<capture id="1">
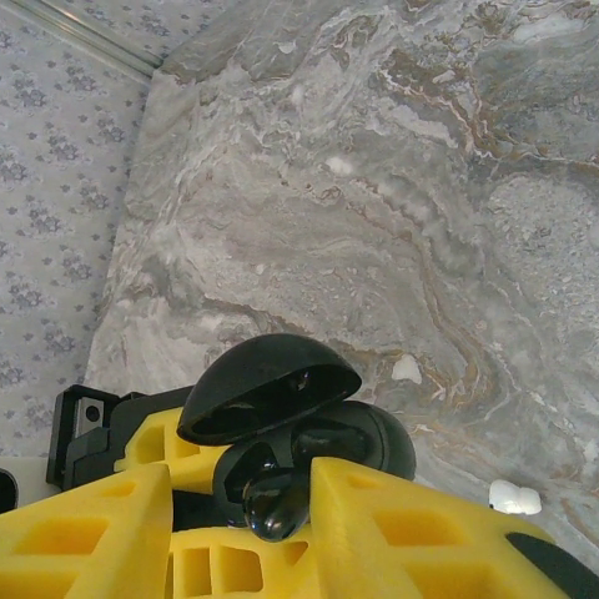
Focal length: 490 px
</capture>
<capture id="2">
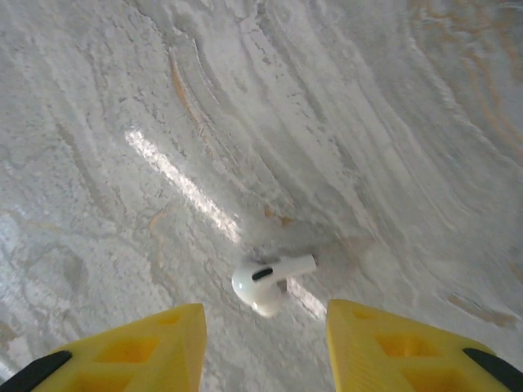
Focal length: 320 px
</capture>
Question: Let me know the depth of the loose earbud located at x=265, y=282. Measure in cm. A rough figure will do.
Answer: 12 cm

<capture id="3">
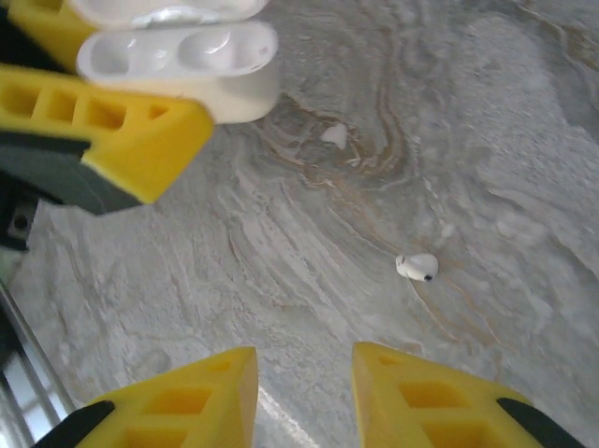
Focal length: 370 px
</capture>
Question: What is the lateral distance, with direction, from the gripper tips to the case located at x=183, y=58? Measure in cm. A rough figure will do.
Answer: left 3 cm

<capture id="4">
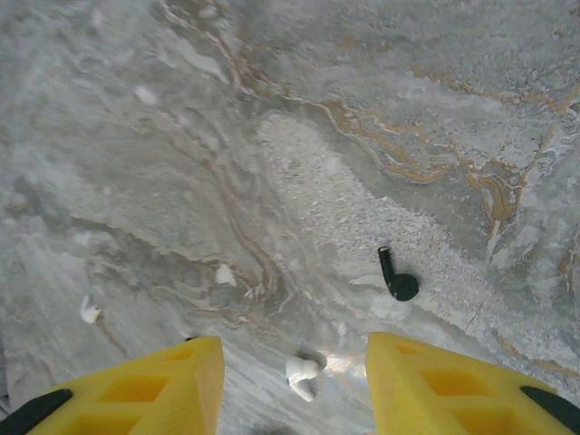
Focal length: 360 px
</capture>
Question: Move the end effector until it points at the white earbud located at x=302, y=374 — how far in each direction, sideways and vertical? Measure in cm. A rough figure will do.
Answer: right 1 cm and down 13 cm

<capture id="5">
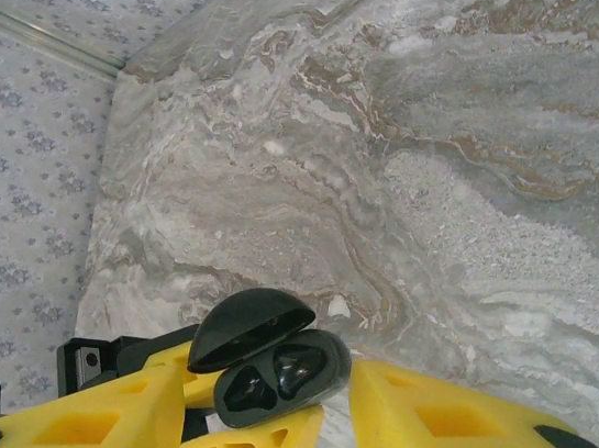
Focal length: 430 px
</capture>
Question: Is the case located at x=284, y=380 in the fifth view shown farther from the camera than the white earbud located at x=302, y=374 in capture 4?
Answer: no

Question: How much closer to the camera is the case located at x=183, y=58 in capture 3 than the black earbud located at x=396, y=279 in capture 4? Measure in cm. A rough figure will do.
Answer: 10 cm

